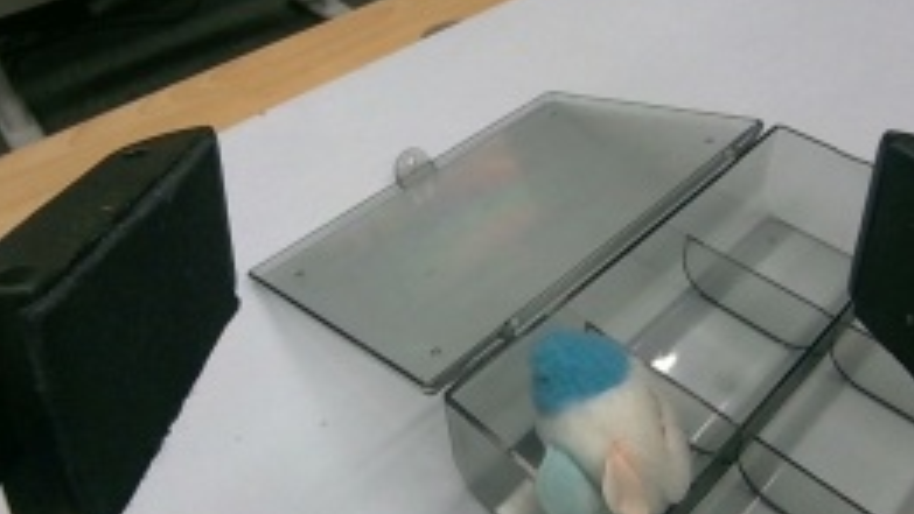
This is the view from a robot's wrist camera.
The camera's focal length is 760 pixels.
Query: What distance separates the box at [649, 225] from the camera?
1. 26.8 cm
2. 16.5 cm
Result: 1. 26.8 cm
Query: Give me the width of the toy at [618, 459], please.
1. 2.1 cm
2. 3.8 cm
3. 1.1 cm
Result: 2. 3.8 cm
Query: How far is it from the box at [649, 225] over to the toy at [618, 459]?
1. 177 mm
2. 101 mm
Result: 2. 101 mm
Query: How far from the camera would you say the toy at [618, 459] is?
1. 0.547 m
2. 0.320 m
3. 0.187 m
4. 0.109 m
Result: 3. 0.187 m
